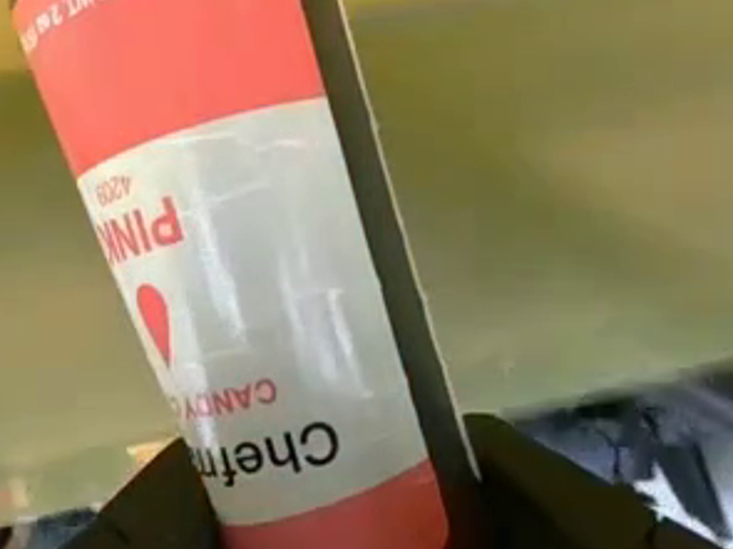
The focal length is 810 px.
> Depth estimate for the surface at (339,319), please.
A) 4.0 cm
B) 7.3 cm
B) 7.3 cm
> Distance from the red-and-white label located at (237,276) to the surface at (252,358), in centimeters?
0.7 cm.
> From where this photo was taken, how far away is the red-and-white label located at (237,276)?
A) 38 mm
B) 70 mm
B) 70 mm
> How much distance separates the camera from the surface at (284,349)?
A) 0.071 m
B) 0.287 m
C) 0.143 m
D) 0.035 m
A) 0.071 m
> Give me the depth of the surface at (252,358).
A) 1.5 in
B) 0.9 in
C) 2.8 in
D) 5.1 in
C) 2.8 in
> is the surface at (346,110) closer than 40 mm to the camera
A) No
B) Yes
A) No
